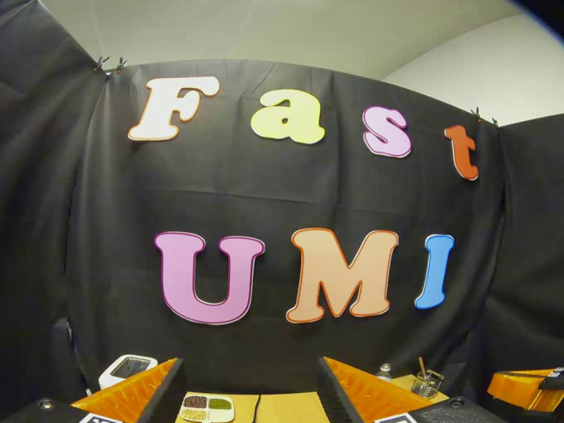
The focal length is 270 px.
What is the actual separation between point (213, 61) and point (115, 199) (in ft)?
2.047

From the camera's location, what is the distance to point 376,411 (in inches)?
2.80

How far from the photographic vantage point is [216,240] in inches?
27.60

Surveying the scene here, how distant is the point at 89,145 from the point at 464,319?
1.527 metres

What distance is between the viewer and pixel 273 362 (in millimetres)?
680

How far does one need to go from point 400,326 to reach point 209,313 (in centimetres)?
61.8

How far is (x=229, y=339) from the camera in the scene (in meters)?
0.674

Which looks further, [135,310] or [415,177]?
[415,177]

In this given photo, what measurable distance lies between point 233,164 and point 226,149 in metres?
0.057

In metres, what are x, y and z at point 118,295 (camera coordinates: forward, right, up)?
(0.648, -0.491, -0.278)

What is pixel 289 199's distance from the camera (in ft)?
2.408

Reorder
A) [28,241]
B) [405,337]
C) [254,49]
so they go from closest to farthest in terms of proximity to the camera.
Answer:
[28,241], [405,337], [254,49]

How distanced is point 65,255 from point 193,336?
51.1cm

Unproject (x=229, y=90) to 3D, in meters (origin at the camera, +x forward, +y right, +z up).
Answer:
(0.761, -0.155, 0.446)

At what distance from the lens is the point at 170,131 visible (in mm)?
724

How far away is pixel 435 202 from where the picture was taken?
0.798 meters

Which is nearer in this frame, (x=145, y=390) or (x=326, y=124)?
(x=145, y=390)

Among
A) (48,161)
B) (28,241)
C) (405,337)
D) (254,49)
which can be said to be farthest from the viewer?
(254,49)

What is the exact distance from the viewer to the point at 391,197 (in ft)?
2.561

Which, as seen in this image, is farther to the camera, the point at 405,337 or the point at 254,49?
the point at 254,49

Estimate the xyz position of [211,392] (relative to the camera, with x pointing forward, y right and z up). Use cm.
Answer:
(64.3, -21.2, -65.9)

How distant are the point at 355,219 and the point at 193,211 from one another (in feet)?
1.518

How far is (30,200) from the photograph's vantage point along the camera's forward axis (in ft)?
1.670
